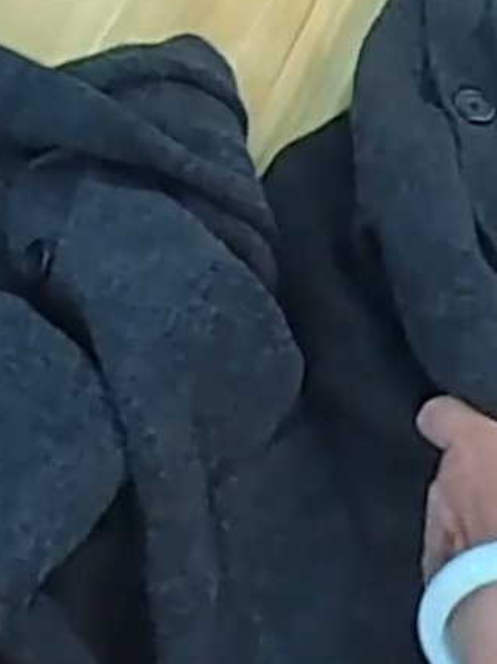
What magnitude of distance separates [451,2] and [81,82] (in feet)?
0.662

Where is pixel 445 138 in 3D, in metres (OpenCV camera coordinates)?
(0.092, -0.091, 0.498)

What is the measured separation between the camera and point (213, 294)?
0.411 metres

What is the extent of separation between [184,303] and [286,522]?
0.097m

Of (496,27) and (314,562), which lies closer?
(314,562)

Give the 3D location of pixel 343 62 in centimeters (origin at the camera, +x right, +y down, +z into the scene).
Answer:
(5.3, -15.1, 59.4)

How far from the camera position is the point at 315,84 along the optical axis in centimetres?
58.9

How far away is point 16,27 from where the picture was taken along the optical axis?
63.9 cm

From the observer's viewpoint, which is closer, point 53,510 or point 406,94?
point 53,510

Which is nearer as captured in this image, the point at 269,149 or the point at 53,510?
the point at 53,510

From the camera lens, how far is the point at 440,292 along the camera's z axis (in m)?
0.422

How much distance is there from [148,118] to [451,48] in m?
0.163

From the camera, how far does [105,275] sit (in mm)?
424

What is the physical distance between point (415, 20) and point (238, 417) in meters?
0.249

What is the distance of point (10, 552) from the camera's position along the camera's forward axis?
351 mm

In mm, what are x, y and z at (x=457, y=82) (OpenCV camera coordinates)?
(105, -125, 530)

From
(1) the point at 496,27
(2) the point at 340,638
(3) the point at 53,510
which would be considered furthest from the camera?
(1) the point at 496,27

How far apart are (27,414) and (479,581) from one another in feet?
0.550

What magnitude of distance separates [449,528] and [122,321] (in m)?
0.139

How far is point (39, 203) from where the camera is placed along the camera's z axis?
50.1 cm

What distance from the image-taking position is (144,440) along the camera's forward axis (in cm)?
39.2

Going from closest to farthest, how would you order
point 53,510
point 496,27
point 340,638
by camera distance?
point 53,510, point 340,638, point 496,27

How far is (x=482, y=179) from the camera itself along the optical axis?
0.502m
